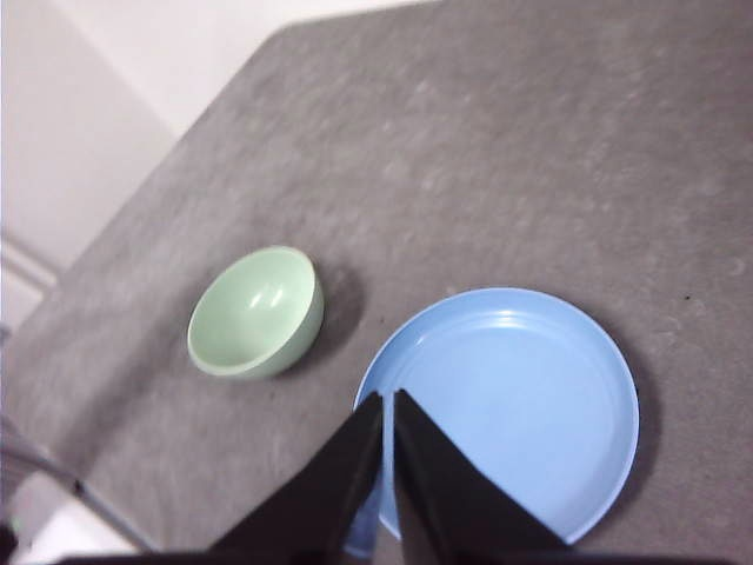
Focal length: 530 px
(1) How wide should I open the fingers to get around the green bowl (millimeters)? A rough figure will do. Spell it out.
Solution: One hundred thirty-three millimetres
